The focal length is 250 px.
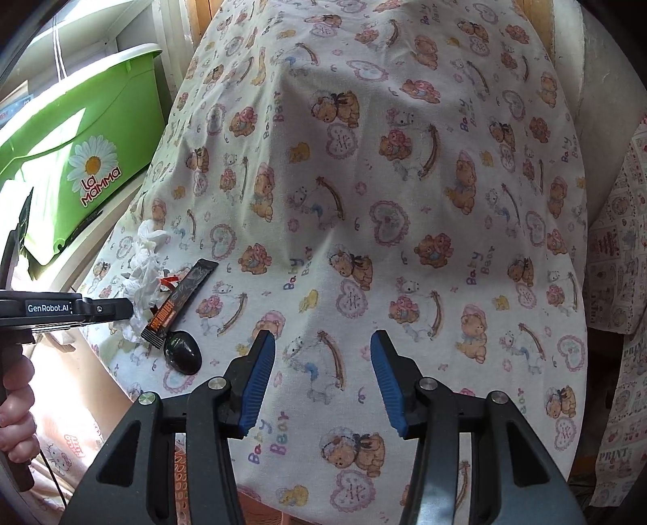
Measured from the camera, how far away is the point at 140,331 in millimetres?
168

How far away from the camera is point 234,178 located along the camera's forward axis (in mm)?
218

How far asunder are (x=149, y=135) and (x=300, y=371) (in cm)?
54.5

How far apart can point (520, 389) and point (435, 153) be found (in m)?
0.18

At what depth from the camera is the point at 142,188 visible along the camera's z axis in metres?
0.31

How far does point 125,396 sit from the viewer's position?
147mm

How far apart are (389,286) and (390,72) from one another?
0.18 meters

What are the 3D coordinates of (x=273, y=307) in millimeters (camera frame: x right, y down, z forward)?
(-39, 28, 191)

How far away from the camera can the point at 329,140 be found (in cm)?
17.2

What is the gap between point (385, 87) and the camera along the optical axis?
0.461 feet

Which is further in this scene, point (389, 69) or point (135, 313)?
point (135, 313)

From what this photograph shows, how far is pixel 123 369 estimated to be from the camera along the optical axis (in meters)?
0.15

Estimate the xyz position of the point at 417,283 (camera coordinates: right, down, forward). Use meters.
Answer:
(0.076, 0.009, 0.189)

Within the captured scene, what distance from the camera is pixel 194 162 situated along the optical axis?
0.749ft

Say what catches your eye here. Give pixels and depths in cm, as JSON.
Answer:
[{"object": "black spoon", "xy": [184, 355], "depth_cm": 15.9}]

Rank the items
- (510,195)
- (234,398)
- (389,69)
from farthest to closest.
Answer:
(510,195) → (389,69) → (234,398)

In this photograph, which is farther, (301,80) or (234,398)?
(301,80)

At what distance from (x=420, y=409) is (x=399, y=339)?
10.4 centimetres
